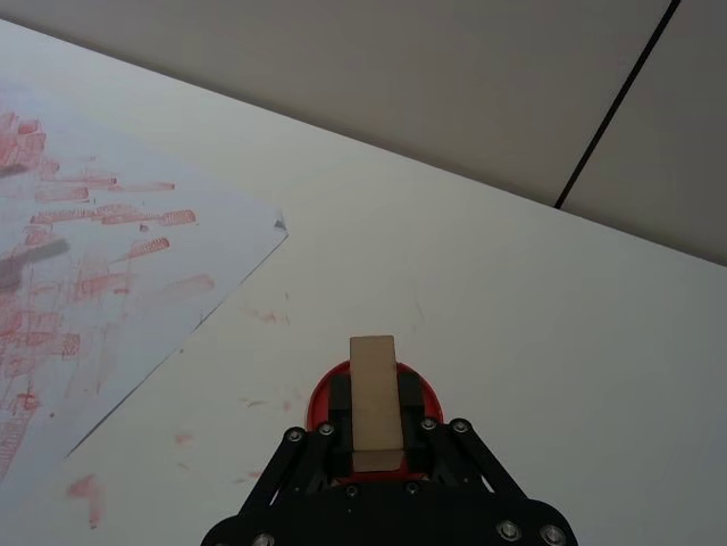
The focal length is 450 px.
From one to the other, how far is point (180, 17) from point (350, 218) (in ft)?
0.794

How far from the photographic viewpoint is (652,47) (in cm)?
28.4

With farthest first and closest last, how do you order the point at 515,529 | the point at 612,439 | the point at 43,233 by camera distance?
the point at 43,233, the point at 612,439, the point at 515,529

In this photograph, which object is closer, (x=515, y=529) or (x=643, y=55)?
(x=515, y=529)

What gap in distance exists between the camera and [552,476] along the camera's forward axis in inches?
8.67

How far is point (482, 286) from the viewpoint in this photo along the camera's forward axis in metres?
0.290

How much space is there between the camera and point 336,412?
0.154 metres

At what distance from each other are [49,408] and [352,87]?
30.2 centimetres

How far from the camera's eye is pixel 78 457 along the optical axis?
19.3 centimetres

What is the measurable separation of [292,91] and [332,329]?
23.5 cm

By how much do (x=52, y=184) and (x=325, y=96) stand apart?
214mm

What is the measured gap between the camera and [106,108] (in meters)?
0.343

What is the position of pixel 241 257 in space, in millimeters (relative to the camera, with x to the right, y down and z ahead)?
(-76, -9, 272)

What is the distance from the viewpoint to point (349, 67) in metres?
0.356

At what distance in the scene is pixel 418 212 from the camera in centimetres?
32.6

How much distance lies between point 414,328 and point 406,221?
0.290ft

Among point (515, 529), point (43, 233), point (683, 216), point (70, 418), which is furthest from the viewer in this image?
point (683, 216)

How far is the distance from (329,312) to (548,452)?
13.7 centimetres

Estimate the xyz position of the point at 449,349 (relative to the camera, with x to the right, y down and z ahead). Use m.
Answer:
(0.048, 0.044, 0.256)

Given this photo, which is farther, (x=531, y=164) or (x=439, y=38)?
(x=531, y=164)

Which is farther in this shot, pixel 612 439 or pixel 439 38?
pixel 439 38

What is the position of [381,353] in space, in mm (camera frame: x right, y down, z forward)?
(6, 30, 169)

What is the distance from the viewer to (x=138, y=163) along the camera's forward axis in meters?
0.309
